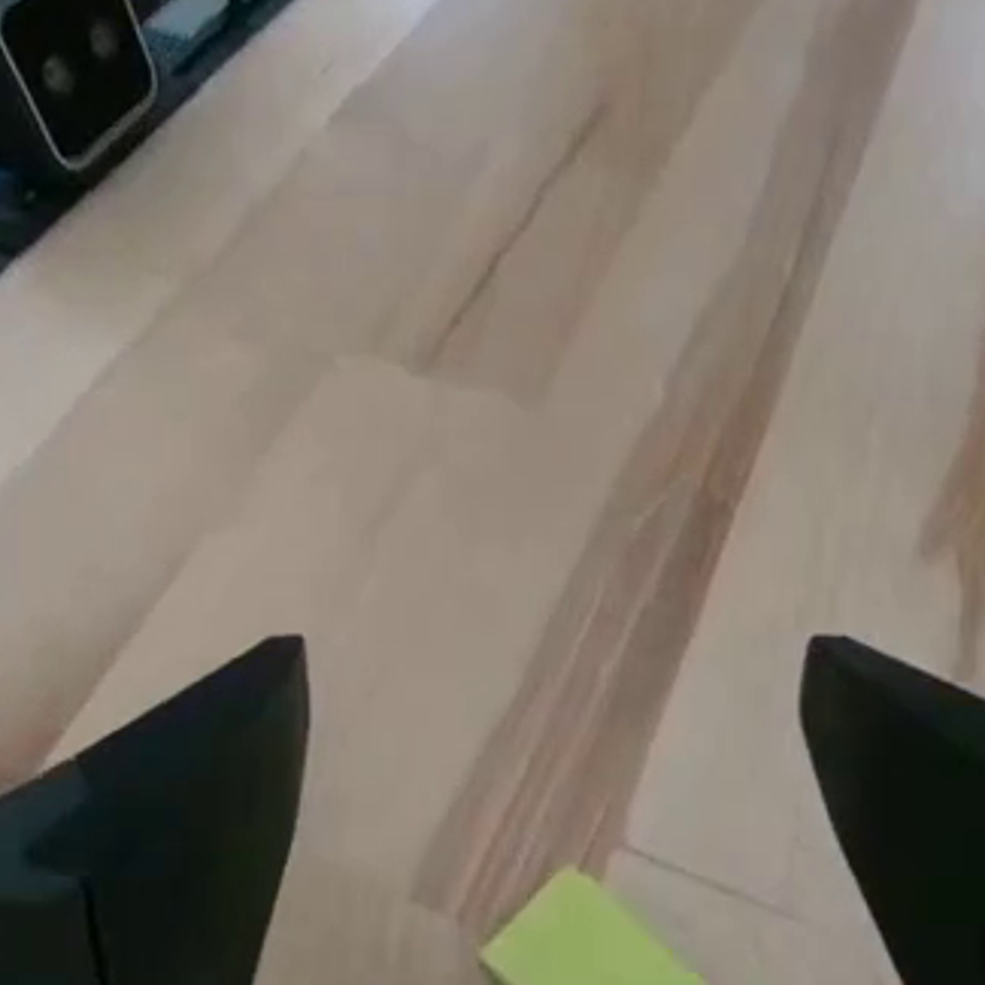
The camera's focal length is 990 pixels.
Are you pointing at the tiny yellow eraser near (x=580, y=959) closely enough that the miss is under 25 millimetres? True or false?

False.

